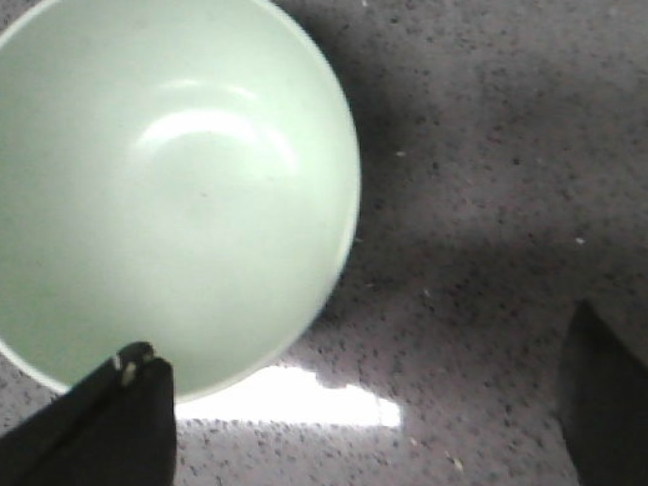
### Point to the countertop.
(292, 397)

